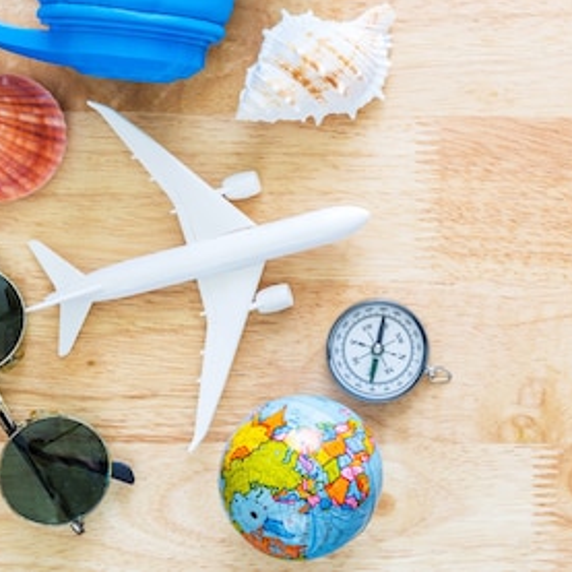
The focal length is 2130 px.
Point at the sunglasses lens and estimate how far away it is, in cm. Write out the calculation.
Position in the image: (54, 471)
Edges: (3, 490), (106, 451)
Apparent size = √((106 − 3)² + (490 − 451)²) = 110 px
True size ≈ 4.9 cm
Distance = focal length × true size / apparent size = 2130 × 4.9 / 110 = 94.9 cm
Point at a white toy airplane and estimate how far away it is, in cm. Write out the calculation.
Position in the image: (203, 261)
Edges: (29, 306), (364, 224)
Apparent size = √((364 − 29)² + (306 − 224)²) = 345 px
True size ≈ 15.3 cm
Distance = focal length × true size / apparent size = 2130 × 15.3 / 345 = 94.5 cm
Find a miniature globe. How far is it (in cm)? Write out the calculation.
Position in the image: (300, 478)
Edges: (259, 550), (343, 405)
Apparent size = √((343 − 259)² + (550 − 405)²) = 168 px
True size ≈ 6.9 cm
Distance = focal length × true size / apparent size = 2130 × 6.9 / 168 = 87.5 cm
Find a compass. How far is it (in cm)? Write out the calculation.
Position in the image: (380, 352)
Edges: (331, 329), (447, 380)
Apparent size = √((447 − 331)² + (380 − 329)²) = 127 px
True size ≈ 5.6 cm
Distance = focal length × true size / apparent size = 2130 × 5.6 / 127 = 93.9 cm
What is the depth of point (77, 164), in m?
0.951
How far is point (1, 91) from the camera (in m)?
0.933
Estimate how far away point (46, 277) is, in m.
0.953
